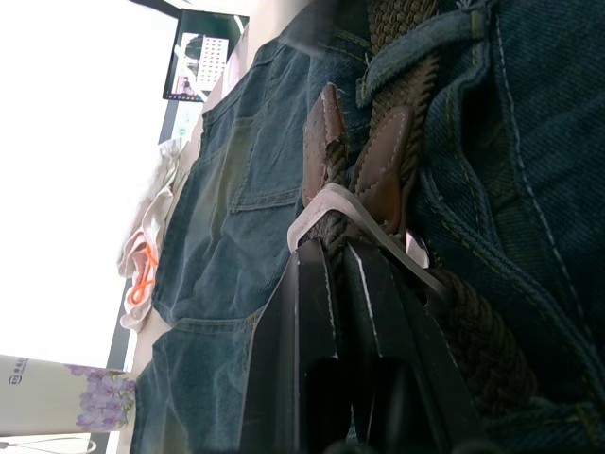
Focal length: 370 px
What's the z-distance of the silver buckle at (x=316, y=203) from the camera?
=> 10.6 cm
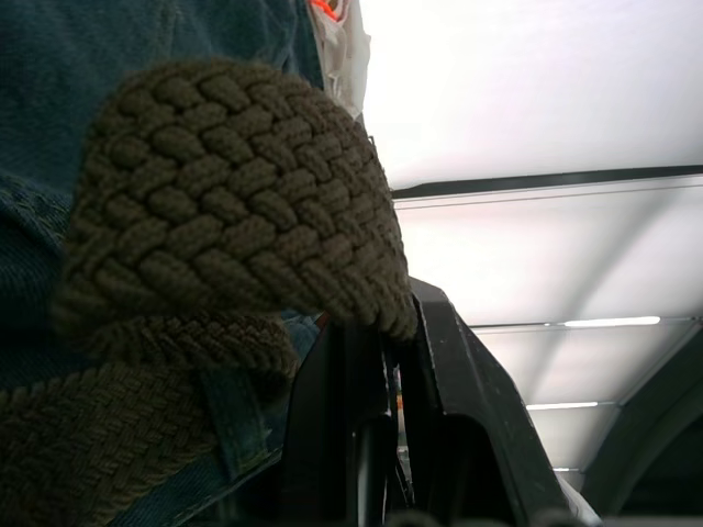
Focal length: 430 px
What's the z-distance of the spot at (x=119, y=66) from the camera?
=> 15.0 cm
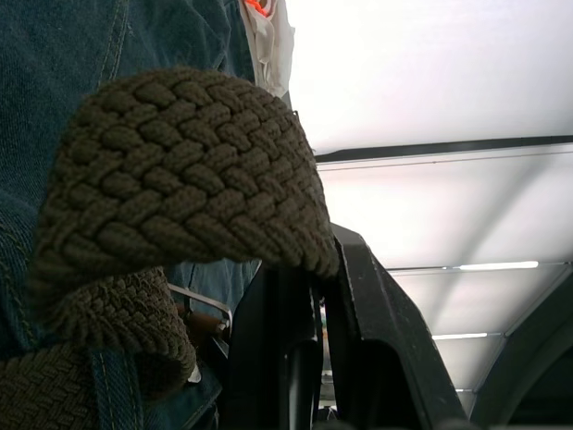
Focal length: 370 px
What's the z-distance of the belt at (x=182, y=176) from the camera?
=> 5.7 cm
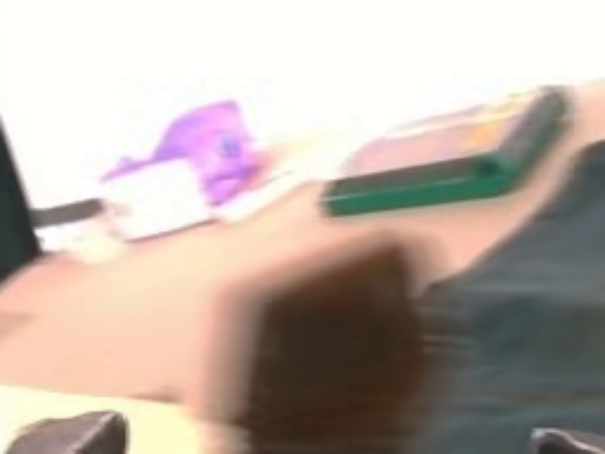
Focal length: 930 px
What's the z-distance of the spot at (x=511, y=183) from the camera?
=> 56.8 cm
